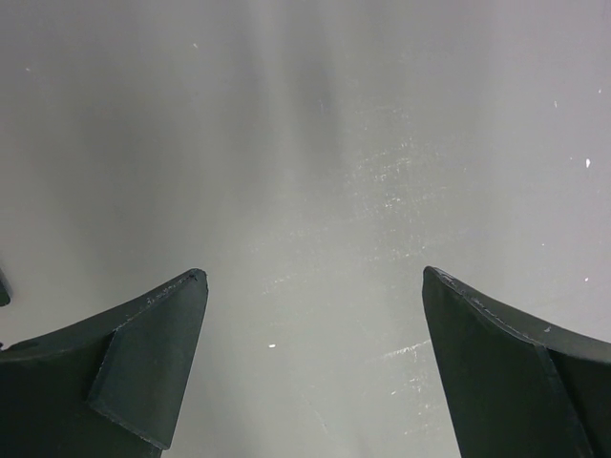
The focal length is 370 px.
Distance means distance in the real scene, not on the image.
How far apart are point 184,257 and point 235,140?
0.264ft

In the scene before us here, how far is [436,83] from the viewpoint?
23.6cm

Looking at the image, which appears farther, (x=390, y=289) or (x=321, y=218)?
(x=390, y=289)

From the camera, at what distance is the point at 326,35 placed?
0.700ft

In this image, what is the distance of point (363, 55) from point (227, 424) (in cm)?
28.0

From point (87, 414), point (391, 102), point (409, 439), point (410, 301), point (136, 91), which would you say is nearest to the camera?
point (87, 414)

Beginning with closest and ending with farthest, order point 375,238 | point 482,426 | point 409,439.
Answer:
point 482,426 → point 375,238 → point 409,439

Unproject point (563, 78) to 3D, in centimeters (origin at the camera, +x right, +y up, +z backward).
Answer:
(17.5, 10.4, -25.5)

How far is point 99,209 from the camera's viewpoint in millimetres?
217

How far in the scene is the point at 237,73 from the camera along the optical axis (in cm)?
21.0

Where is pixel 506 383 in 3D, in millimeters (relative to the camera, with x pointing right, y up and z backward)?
(44, -35, -83)

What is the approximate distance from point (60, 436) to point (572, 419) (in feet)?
0.299

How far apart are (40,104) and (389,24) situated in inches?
7.79

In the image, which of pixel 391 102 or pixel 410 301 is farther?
pixel 410 301

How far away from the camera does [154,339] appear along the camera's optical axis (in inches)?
4.00

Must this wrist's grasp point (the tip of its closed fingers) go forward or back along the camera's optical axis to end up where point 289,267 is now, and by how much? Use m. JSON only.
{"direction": "forward", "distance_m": 0.106}

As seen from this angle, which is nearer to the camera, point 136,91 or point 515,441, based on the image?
point 515,441

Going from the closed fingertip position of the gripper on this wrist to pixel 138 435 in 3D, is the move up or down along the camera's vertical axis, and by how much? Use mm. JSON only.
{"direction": "down", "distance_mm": 33}

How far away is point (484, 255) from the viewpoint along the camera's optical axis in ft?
0.947

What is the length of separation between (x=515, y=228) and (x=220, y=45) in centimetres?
24.6

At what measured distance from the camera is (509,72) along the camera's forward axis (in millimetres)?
245

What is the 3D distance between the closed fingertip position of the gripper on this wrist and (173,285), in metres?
0.054

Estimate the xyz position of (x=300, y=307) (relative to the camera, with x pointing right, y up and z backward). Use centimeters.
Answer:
(-0.7, -5.6, -26.8)

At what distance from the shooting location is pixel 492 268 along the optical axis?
0.967 feet

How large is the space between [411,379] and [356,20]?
0.900 ft

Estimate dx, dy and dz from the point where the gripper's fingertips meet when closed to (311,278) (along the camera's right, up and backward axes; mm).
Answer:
(0, -15, -113)

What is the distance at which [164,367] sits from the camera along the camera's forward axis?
108 millimetres
